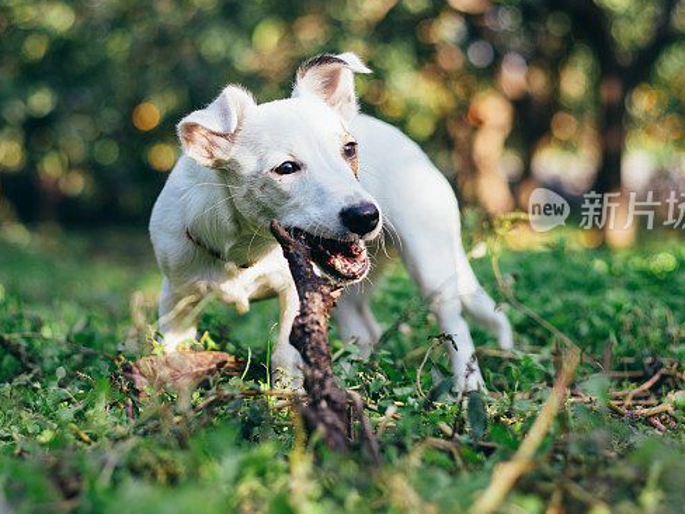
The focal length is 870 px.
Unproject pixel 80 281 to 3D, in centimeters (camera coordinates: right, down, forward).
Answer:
(-316, 30, 1035)

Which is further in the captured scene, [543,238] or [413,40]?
[413,40]

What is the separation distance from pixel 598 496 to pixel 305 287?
1045mm

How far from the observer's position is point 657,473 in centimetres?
219

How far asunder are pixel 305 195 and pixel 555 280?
3.09 metres

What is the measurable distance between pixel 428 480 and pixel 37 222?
2062 centimetres

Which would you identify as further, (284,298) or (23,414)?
(284,298)

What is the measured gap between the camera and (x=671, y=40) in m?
13.2

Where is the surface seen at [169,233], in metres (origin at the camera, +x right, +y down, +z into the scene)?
(-0.74, -0.10, 3.66)

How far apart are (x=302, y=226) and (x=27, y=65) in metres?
11.4

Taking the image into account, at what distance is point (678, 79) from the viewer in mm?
19542

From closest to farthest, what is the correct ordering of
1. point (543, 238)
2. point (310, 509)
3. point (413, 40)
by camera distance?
point (310, 509) → point (543, 238) → point (413, 40)

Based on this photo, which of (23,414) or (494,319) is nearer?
(23,414)

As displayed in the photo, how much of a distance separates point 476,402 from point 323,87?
1677 mm

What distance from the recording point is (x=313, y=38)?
15.0 m

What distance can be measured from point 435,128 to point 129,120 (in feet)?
22.8

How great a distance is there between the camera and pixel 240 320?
20.0ft

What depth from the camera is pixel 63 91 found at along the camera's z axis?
521 inches

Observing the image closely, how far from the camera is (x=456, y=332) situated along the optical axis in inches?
155

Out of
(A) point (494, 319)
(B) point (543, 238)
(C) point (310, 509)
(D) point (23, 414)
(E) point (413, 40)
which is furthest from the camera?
(E) point (413, 40)

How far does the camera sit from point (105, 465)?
87.5 inches

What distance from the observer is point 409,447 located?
2.54 metres

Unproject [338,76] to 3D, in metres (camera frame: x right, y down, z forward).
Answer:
(-0.02, -0.77, 3.71)
